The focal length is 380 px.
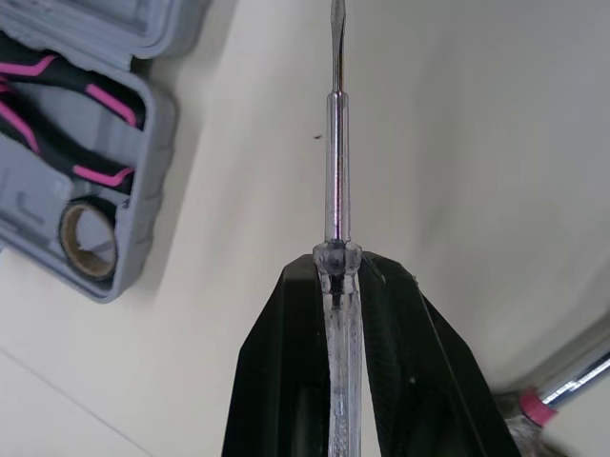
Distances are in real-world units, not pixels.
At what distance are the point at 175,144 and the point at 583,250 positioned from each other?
0.586ft

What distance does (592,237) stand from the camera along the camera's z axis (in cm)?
13.8

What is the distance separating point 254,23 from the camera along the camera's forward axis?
0.154m

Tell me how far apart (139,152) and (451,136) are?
0.133 meters

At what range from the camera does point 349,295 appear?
0.096m

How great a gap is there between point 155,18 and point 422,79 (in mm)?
109

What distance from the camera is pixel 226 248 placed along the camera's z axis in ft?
0.608

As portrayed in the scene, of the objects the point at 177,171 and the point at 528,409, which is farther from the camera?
the point at 177,171

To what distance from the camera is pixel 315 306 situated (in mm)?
73

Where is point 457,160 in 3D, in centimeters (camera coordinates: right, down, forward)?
(5.8, -2.6, 14.4)

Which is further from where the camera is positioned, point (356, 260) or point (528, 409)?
point (528, 409)

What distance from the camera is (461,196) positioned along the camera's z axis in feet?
0.482

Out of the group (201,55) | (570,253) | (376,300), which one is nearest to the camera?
(376,300)

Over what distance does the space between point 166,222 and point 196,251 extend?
0.023m

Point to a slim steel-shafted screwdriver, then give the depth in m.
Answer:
(336, 163), 0.103 m

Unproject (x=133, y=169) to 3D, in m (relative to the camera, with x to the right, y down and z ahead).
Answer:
(-0.084, -0.028, 0.181)

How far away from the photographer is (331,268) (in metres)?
0.097

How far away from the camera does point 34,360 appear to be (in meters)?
0.271
